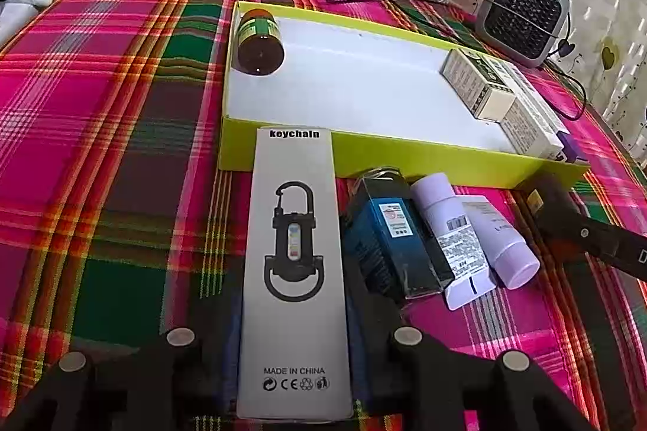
Does the long grey keychain box at (292, 356) span less than 6.8 cm in width?
[A] No [B] Yes
Answer: B
In camera depth, does carrying the long grey keychain box at (292, 356) to the small brown bottle take it farther from the lens or closer to the lens?
[A] farther [B] closer
Answer: A
To head to the long grey keychain box at (292, 356), should the small brown bottle move down or up in the image?
[A] down [B] up
Answer: A
